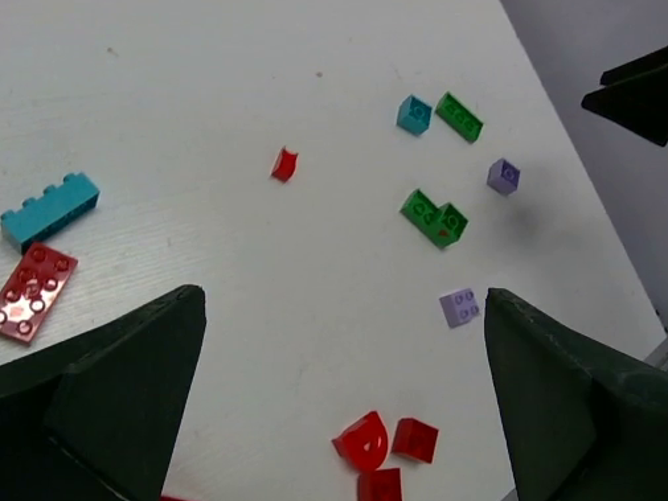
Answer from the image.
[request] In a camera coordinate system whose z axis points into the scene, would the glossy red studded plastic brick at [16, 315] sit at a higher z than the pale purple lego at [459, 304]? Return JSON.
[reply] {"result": "no"}
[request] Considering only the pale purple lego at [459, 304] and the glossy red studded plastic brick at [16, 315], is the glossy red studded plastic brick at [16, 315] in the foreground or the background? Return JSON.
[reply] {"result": "the foreground"}
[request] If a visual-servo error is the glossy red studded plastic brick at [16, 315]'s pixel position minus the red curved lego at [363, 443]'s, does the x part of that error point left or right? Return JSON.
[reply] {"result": "left"}
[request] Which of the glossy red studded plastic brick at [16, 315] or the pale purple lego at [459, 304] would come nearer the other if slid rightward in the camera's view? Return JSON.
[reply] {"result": "the glossy red studded plastic brick"}
